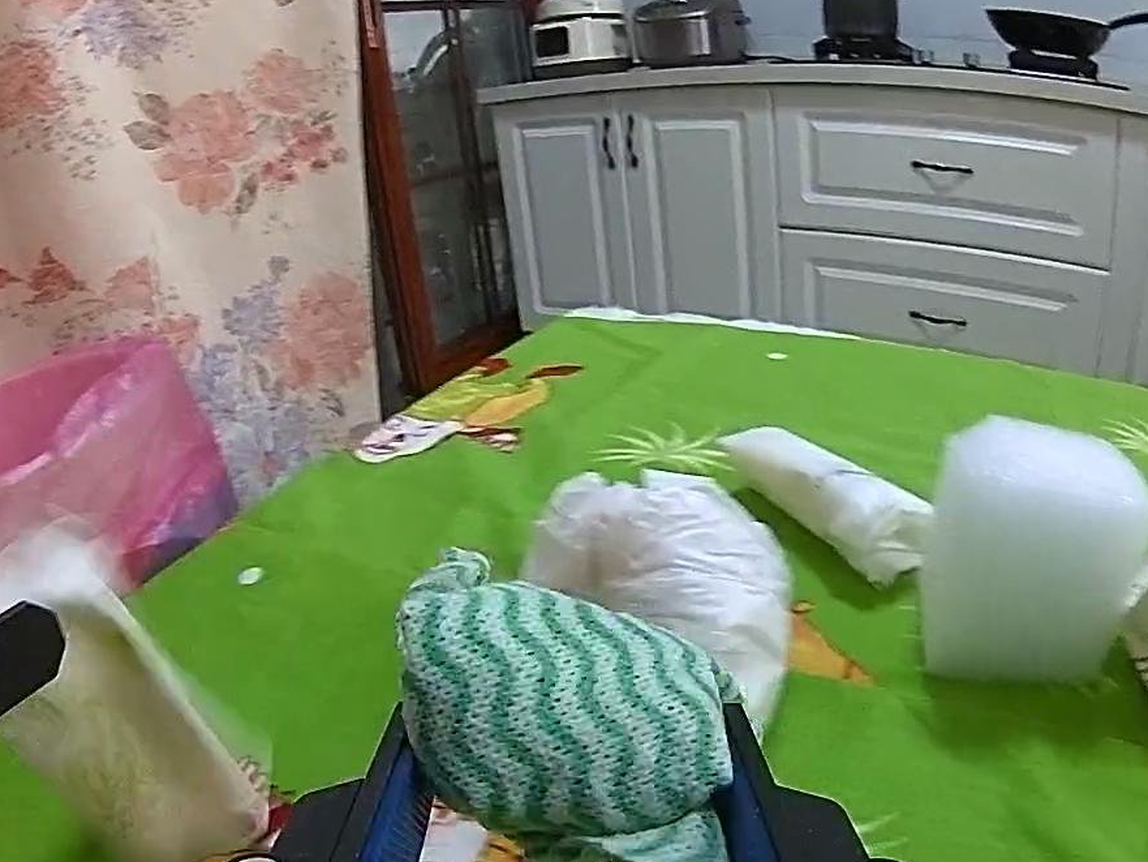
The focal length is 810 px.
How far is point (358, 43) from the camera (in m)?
0.69
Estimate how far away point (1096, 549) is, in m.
0.19
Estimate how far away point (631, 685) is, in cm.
10.7
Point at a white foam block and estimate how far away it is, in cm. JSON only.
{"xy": [1035, 564], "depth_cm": 19.8}
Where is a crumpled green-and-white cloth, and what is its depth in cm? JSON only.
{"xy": [560, 712], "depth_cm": 10.3}
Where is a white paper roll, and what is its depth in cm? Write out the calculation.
Position in the image: (829, 479)
Opposite edges: (801, 524), (852, 461)
Size in the image = √((852 - 801)² + (524 - 461)²) = 81 px
Real size ≈ 3.0 cm
Distance from the camera = focal length × real size / size in the image = 810 × 3.0 / 81 = 30.0 cm
